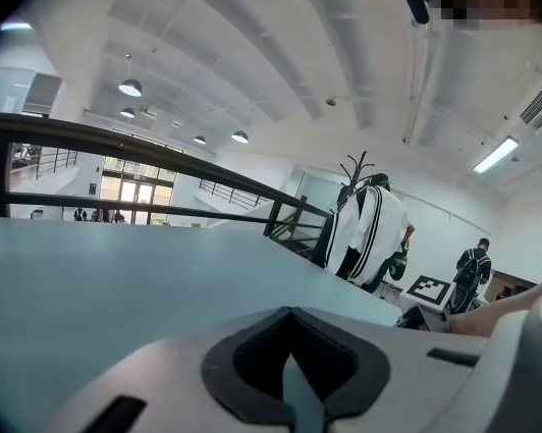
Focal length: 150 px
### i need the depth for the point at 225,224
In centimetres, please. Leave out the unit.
262.4

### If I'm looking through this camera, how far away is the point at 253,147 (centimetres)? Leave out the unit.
558.8

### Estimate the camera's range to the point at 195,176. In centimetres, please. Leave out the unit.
65.2

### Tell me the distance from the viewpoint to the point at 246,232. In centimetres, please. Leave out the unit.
80.1

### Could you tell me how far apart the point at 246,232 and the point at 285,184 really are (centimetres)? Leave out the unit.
419.7

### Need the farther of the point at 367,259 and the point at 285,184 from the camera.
point at 285,184

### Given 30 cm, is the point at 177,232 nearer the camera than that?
No

